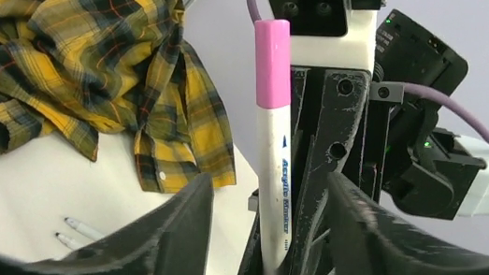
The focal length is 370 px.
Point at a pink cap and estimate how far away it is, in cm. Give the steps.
Position in the image: (272, 34)
Edges: (272, 20), (274, 107)
Size in the image = sqrt((274 - 272)**2 + (107 - 20)**2) = 87 px
Real size ~ 3.1 cm
Distance from the camera = focal length * real size / size in the image = 370 * 3.1 / 87 = 13.2 cm
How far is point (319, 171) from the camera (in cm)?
17.2
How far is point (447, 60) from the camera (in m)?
0.246
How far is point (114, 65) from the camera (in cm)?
49.9
